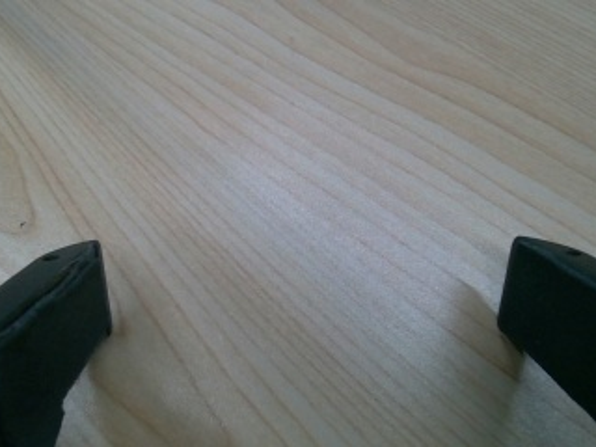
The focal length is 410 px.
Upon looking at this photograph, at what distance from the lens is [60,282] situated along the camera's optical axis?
0.064m

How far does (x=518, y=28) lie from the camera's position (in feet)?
0.492

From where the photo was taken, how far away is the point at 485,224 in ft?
0.372

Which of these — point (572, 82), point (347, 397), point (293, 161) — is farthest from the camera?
point (572, 82)

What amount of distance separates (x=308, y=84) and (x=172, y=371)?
9.5 cm

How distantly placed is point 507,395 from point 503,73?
10.2 centimetres

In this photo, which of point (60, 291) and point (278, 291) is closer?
point (60, 291)

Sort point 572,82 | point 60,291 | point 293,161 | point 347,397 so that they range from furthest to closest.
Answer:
point 572,82 → point 293,161 → point 347,397 → point 60,291

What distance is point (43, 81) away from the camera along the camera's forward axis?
0.415ft

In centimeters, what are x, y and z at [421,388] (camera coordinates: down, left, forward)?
(3.7, -2.8, 9.3)

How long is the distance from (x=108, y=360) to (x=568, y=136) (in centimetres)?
14.4

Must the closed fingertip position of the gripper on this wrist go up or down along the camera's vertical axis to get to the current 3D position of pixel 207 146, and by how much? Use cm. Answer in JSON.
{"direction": "up", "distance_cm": 2.9}

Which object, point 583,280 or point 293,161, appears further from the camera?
point 293,161

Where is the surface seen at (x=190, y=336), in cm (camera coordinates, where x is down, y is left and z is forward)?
(2.7, 2.5, 9.4)

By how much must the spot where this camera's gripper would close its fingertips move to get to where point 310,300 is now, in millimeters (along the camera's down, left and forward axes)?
(13, -2, -12)

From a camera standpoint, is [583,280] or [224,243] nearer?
[583,280]

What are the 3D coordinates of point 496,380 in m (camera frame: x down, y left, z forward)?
(0.036, -0.045, 0.095)

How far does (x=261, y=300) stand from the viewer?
9.9cm

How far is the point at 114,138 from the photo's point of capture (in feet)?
0.387

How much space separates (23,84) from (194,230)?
0.080m

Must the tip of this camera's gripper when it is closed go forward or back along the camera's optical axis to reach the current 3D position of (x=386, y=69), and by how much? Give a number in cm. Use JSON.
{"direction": "forward", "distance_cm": 2.5}

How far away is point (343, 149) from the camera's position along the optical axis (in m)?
0.121

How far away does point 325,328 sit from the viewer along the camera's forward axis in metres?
0.097

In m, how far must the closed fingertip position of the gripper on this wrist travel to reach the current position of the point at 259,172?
0.024

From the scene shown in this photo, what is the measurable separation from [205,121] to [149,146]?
0.019 m

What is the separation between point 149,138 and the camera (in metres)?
0.119

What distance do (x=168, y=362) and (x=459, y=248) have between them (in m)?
0.078
